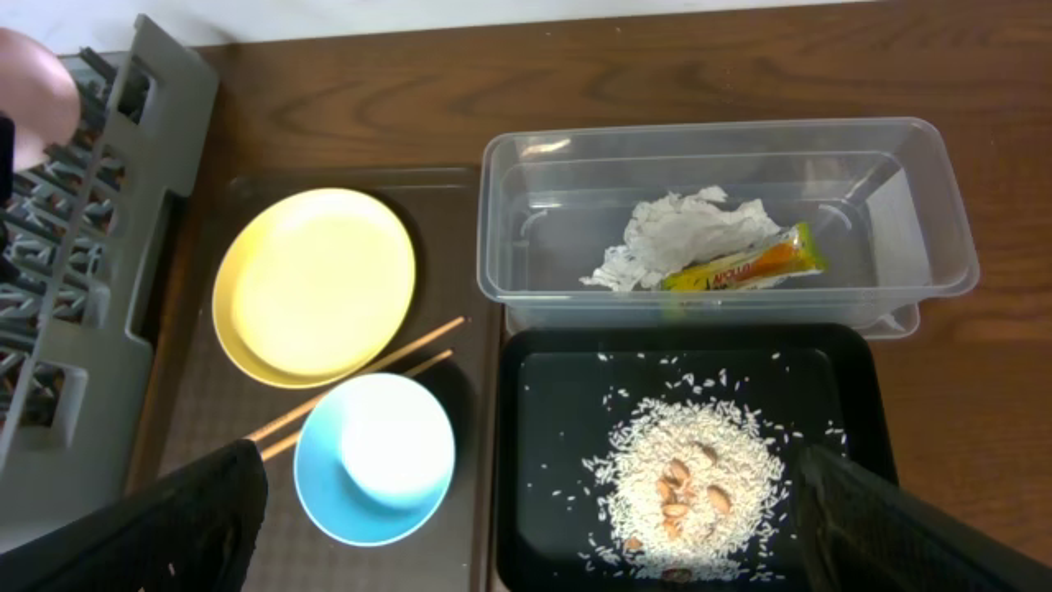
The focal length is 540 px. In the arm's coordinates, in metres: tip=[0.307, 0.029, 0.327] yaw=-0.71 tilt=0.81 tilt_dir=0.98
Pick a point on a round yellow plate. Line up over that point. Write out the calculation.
Round yellow plate: at (316, 278)
Spot straight below the gripper: (577, 499)
Gap right in the picture ≈ -0.232 m
Gap up in the picture ≈ 0.187 m
Picture right, in the arm's axes = (cos(yaw), sin(yaw)) = (cos(-0.71), sin(-0.71)) = (0.758, -0.652)
Picture up, in the arm's axes = (-sin(yaw), cos(yaw)) = (0.652, 0.758)
Move = gap right · picture right + gap up · picture up = -0.232 · (0.758, -0.652) + 0.187 · (0.652, 0.758) = (-0.054, 0.293) m
Target = tip + move = (0.307, 0.029) + (-0.054, 0.293) = (0.253, 0.322) m
Length of the move = √((-0.054)² + 0.293²) = 0.298 m
Lined up already (within 0.02 m)? 0.298 ≥ 0.02, so no
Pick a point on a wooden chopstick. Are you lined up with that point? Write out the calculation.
Wooden chopstick: at (454, 323)
Spot straight below the gripper: (577, 499)
Gap right in the picture ≈ -0.101 m
Gap up in the picture ≈ 0.142 m
Picture right, in the arm's axes = (cos(yaw), sin(yaw)) = (cos(-0.71), sin(-0.71)) = (0.758, -0.652)
Picture up, in the arm's axes = (-sin(yaw), cos(yaw)) = (0.652, 0.758)
Move = gap right · picture right + gap up · picture up = -0.101 · (0.758, -0.652) + 0.142 · (0.652, 0.758) = (0.016, 0.173) m
Target = tip + move = (0.307, 0.029) + (0.016, 0.173) = (0.323, 0.202) m
Length of the move = √(0.016² + 0.173²) = 0.174 m
Lined up (within 0.02 m)? 0.174 ≥ 0.02, so no
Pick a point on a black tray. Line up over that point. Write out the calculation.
Black tray: at (812, 387)
Spot straight below the gripper: (577, 499)
Gap right in the picture ≈ 0.183 m
Gap up in the picture ≈ 0.081 m
Picture right, in the arm's axes = (cos(yaw), sin(yaw)) = (cos(-0.71), sin(-0.71)) = (0.758, -0.652)
Picture up, in the arm's axes = (-sin(yaw), cos(yaw)) = (0.652, 0.758)
Move = gap right · picture right + gap up · picture up = 0.183 · (0.758, -0.652) + 0.081 · (0.652, 0.758) = (0.192, -0.058) m
Target = tip + move = (0.307, 0.029) + (0.192, -0.058) = (0.499, -0.029) m
Length of the move = √(0.192² + (-0.058)²) = 0.201 m
Lined up already (within 0.02 m)? 0.201 ≥ 0.02, so no
